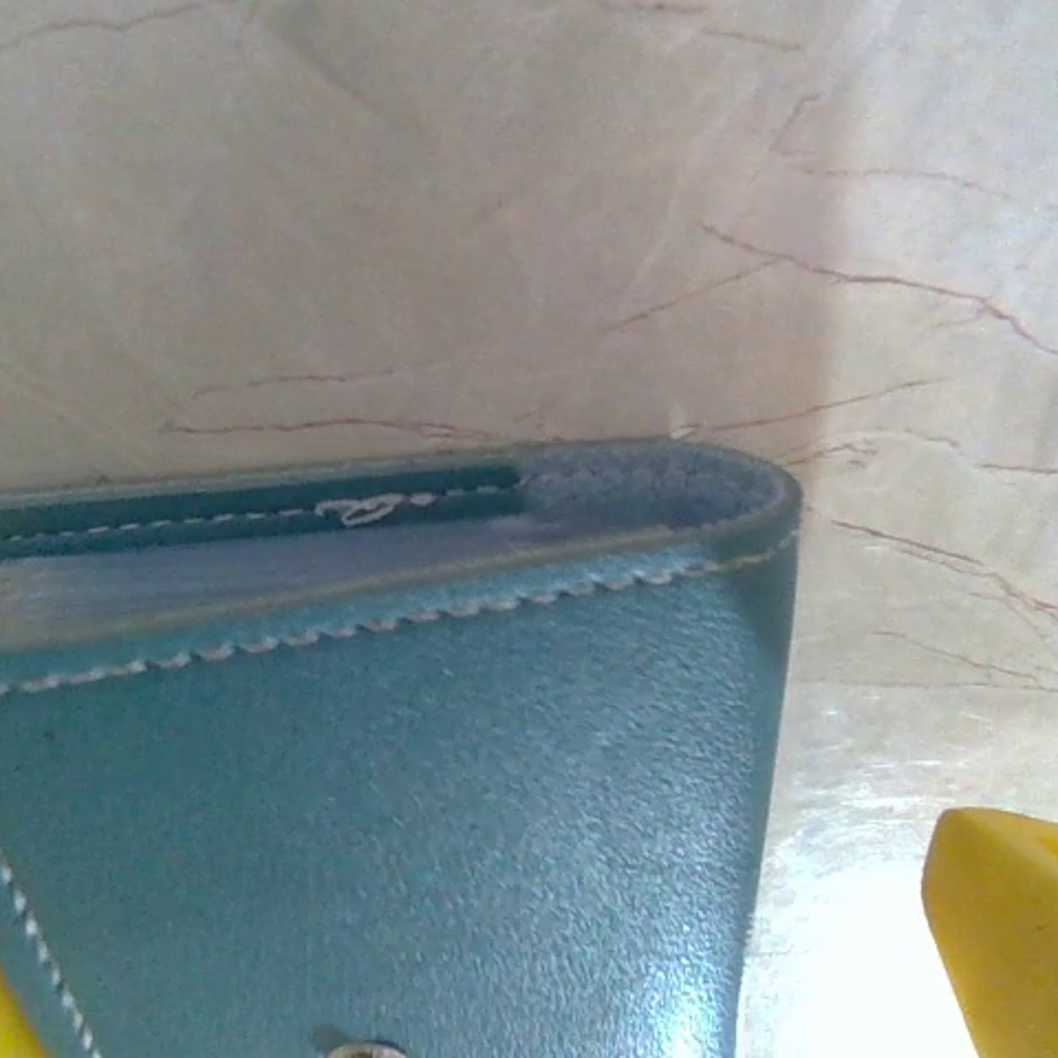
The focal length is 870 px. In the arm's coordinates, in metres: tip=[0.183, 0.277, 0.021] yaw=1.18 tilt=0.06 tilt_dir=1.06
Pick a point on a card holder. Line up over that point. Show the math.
Card holder: pixel (417, 792)
Spot straight below the gripper: (517, 858)
Error right in the image ≈ -0.009 m
Error up in the image ≈ 0.022 m
Image right, in the arm's axes = (cos(yaw), sin(yaw)) = (cos(1.18), sin(1.18)) = (0.381, 0.925)
Image up, in the arm's axes = (-sin(yaw), cos(yaw)) = (-0.925, 0.381)
Move = error right * image right + error up * image up = -0.009 * (0.381, 0.925) + 0.022 * (-0.925, 0.381) = (-0.024, 0.000) m
Target = tip + move = (0.183, 0.277) + (-0.024, 0.000) = (0.159, 0.277) m
Distance to move = sqrt((-0.024)^2 + 0.000^2) = 0.024 m
Lined up to begin with (within 0.02 m)? 0.024 >= 0.02, so no
